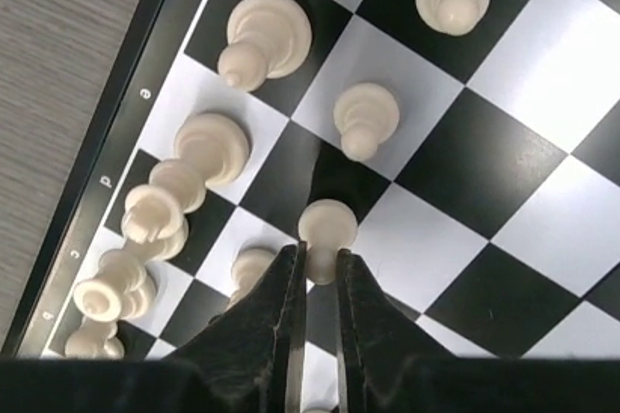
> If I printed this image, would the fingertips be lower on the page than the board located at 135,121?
Yes.
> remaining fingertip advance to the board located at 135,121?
0.035 m along the approach axis.
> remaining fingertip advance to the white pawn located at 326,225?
0.008 m along the approach axis.
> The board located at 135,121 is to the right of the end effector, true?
no
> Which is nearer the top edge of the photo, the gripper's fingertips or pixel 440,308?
The gripper's fingertips are nearer the top of the photo than pixel 440,308.
